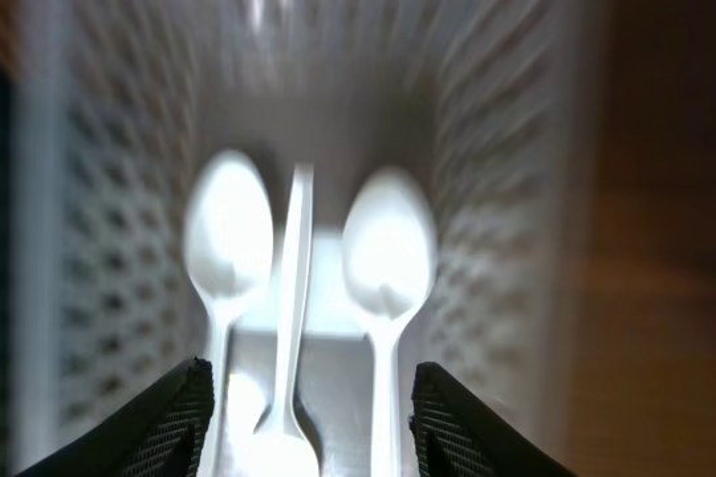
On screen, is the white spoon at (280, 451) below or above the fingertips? below
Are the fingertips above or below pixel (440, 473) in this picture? above
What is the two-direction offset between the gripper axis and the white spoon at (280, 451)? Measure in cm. left by 1.4cm; down by 9.6cm
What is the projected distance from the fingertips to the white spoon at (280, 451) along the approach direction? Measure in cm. around 6.3cm
